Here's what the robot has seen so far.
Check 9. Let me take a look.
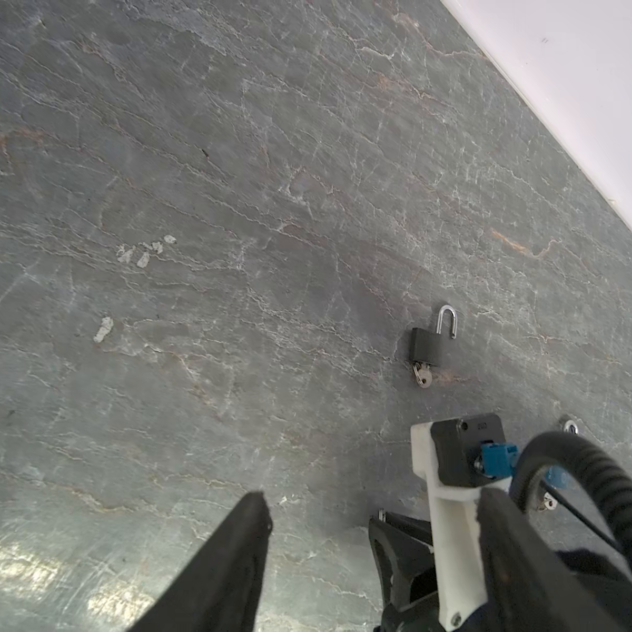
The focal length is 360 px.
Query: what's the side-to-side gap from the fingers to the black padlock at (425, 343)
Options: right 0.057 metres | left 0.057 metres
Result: right 0.057 metres
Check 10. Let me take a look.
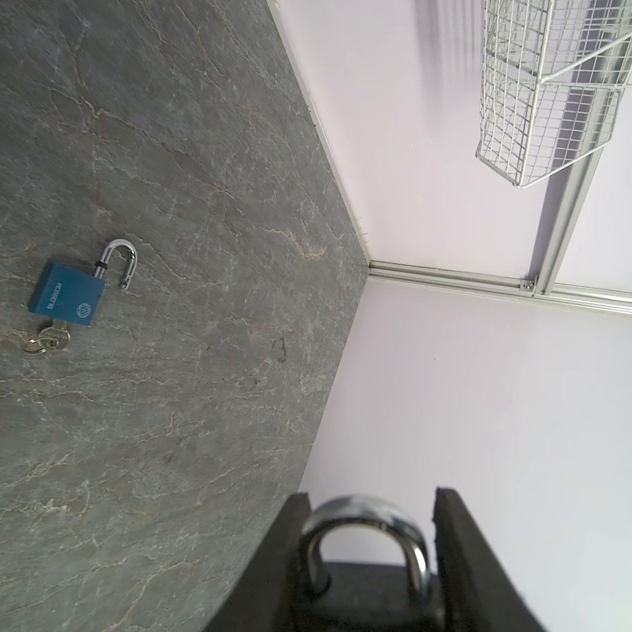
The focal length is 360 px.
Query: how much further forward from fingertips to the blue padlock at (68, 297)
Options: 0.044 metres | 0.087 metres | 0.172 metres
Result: 0.172 metres
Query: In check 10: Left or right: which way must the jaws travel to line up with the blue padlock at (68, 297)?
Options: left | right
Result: left
